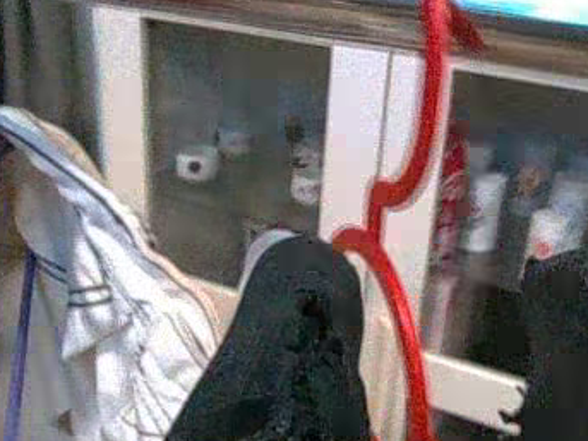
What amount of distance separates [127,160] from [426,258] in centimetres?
38.9

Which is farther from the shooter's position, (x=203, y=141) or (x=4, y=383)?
(x=203, y=141)

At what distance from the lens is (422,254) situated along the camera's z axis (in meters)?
0.742

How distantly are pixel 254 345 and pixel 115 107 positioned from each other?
83.1cm

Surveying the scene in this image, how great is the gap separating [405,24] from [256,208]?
0.822 metres

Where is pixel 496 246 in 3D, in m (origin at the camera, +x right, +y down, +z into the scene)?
(0.231, 0.030, 0.775)

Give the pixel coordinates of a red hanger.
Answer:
[402,316]

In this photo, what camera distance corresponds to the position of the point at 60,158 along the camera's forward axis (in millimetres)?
256

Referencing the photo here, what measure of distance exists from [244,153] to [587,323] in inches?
35.59

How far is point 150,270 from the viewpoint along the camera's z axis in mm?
242

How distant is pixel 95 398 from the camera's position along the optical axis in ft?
0.868

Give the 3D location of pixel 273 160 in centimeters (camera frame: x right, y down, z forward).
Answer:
(-2.6, -8.1, 95.1)

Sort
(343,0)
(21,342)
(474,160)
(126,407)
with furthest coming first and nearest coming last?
(474,160), (21,342), (126,407), (343,0)

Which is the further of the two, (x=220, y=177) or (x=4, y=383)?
(x=220, y=177)

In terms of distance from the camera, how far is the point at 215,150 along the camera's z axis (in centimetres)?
93.5

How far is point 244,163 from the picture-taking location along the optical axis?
96.7cm

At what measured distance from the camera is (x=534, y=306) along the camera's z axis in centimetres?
10.1

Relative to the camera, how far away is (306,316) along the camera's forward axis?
0.254 ft
